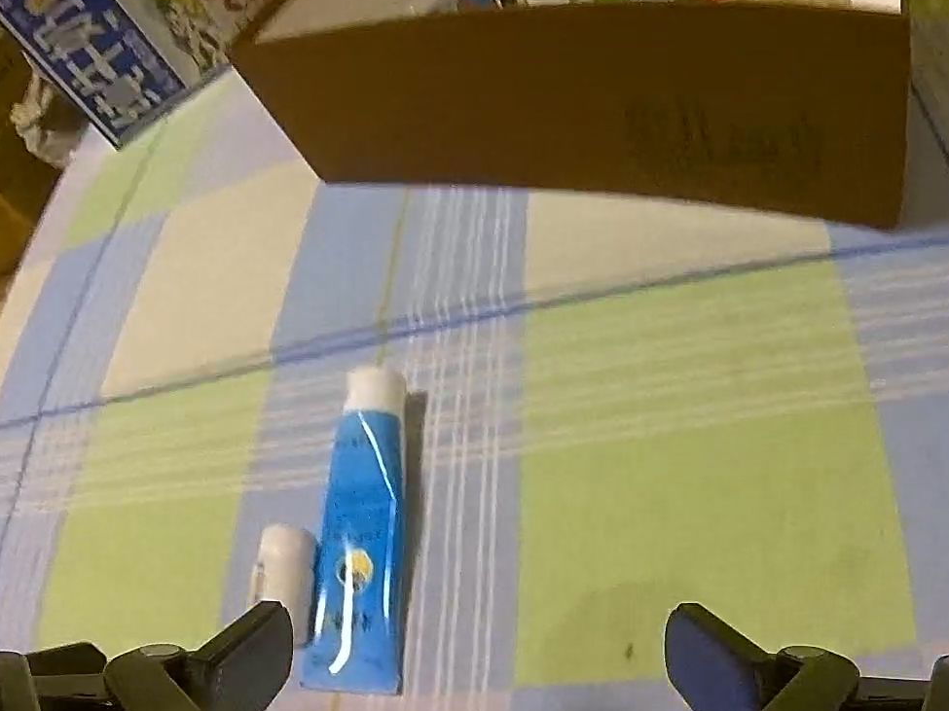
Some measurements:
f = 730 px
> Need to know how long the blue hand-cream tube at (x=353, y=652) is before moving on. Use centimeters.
14.2 cm
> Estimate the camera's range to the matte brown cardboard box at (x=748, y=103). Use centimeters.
25.8 cm
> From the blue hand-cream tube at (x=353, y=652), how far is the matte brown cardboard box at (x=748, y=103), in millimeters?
275 mm
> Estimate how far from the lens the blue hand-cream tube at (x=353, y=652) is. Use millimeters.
286 mm
